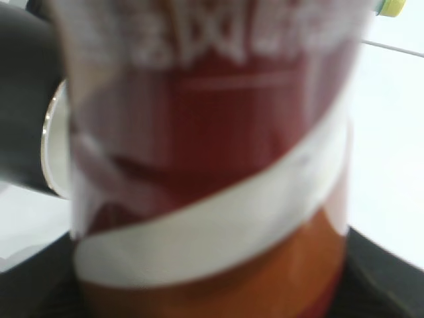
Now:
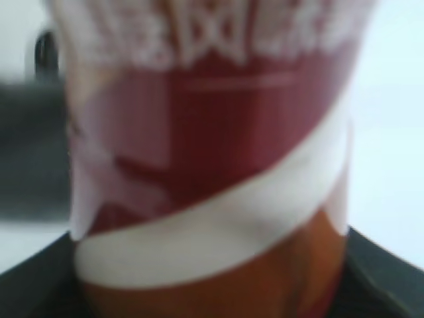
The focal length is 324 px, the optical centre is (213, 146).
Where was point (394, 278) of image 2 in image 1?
on the gripper
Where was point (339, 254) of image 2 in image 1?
on the gripper
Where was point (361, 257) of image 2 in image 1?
on the gripper
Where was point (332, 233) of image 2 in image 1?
on the gripper
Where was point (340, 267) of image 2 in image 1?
on the gripper
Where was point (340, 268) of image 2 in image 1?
on the gripper
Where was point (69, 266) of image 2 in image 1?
on the gripper
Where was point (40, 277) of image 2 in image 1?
on the gripper
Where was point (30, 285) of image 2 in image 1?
on the gripper
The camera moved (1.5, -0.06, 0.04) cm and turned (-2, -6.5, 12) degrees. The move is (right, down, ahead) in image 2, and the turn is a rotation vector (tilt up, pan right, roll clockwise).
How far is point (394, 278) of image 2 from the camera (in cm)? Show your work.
Match in image 1: it moves with the camera, so can't triangulate
Estimated depth ≈ 6.6 cm
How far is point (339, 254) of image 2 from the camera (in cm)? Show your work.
Match in image 1: it moves with the camera, so can't triangulate
Estimated depth ≈ 7.7 cm
